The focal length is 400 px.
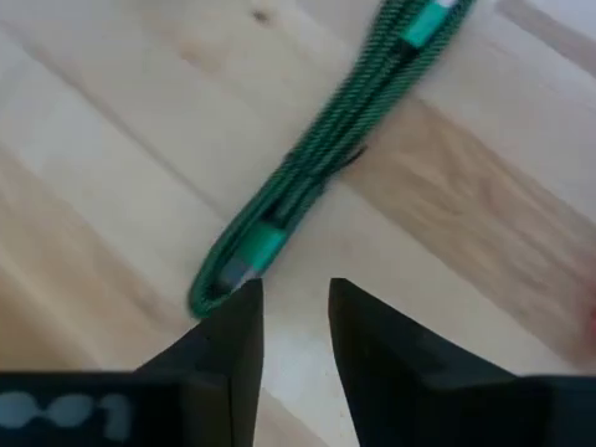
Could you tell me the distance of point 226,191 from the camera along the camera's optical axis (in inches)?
6.84

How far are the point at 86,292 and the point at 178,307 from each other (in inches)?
1.78

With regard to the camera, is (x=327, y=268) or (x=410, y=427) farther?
(x=327, y=268)

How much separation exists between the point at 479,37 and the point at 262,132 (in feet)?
0.312

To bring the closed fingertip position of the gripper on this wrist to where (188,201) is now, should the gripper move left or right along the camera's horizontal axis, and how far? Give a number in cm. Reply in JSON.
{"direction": "left", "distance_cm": 4.9}

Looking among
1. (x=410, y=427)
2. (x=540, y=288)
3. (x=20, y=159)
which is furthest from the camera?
(x=20, y=159)

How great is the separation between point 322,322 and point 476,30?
134 millimetres

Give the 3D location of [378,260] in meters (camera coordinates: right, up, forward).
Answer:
(0.032, -0.015, 0.167)

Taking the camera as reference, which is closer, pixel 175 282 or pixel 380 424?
pixel 380 424

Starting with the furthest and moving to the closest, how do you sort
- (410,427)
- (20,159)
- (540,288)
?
(20,159), (540,288), (410,427)

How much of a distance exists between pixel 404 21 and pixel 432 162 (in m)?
0.056

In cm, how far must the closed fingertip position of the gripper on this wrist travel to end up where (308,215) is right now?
6.5

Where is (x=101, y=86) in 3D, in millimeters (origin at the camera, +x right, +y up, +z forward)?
(-92, 64, 180)

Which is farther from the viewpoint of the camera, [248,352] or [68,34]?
[68,34]

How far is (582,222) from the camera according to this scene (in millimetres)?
162

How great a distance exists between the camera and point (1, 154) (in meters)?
0.183

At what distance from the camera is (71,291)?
178 millimetres

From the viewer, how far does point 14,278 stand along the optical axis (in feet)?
0.591

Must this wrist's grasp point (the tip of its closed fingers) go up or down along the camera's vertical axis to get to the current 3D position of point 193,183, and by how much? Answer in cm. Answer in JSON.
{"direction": "up", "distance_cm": 3.8}

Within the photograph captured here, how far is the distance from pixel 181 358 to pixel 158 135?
13.7 centimetres

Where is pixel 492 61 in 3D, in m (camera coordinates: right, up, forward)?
(0.077, 0.065, 0.167)

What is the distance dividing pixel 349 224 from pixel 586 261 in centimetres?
9.0

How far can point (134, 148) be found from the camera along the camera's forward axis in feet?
0.583

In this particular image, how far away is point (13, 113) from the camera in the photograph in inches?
7.23

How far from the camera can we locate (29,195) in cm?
18.1

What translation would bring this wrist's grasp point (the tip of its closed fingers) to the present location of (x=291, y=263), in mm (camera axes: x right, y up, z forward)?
(-4, 3, 60)

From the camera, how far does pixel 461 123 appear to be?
0.167 metres
